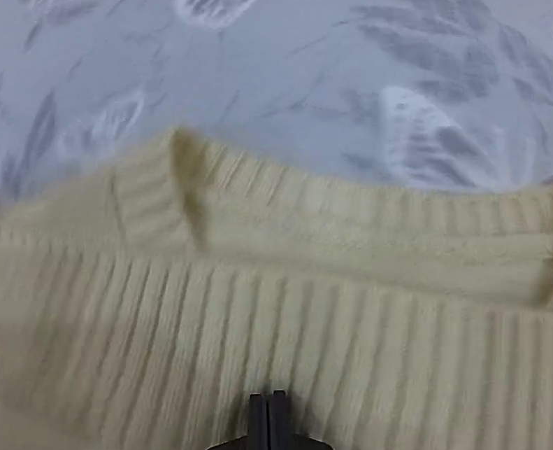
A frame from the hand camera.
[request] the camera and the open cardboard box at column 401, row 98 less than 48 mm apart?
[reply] I can't find the open cardboard box in this picture.
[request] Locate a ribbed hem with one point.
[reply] column 400, row 362
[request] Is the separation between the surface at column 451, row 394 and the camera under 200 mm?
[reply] Yes.
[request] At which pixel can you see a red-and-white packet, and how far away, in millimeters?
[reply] I don't see a red-and-white packet.
